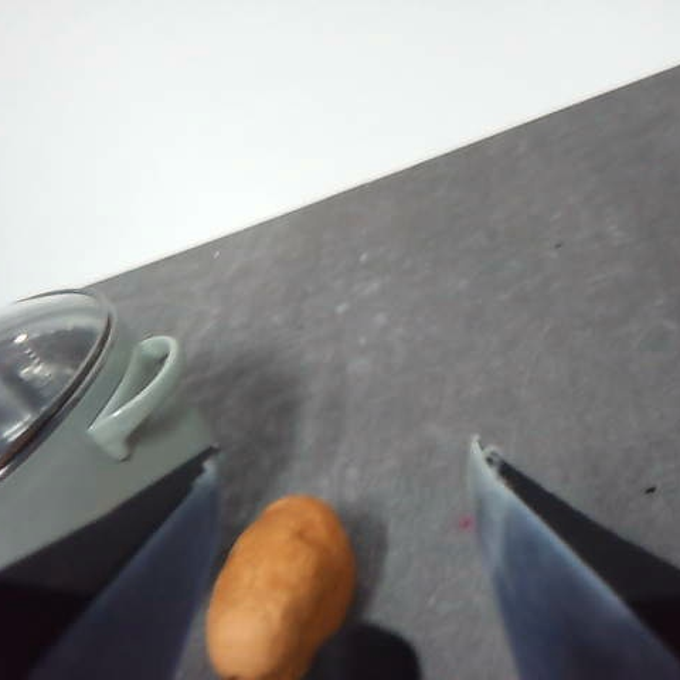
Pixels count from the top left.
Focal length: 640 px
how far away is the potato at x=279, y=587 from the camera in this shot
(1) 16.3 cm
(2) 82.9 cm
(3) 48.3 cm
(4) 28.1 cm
4
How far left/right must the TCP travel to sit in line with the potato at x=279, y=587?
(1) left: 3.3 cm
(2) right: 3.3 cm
1
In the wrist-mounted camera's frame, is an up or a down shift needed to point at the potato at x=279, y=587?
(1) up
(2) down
2
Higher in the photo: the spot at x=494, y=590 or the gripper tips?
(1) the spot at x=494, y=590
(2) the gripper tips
2
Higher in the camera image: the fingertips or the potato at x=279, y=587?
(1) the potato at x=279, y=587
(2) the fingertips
2
